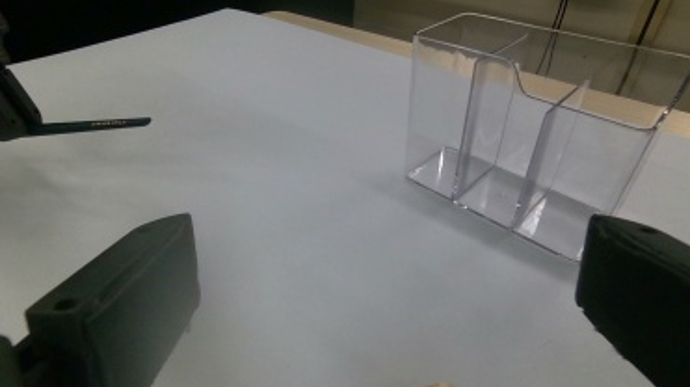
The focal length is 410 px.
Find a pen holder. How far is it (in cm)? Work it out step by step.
Location: (542, 103)
Edges: (414, 52), (641, 163)
Span in the image = sqrt((641 - 414)^2 + (163 - 52)^2) = 253 px
Physical span ≈ 12.7 cm
Distance from the camera = focal length * physical span / span in the image = 410 * 12.7 / 253 = 20.6 cm
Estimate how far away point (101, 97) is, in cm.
40.9
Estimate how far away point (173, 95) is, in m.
0.41
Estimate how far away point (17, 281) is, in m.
0.22
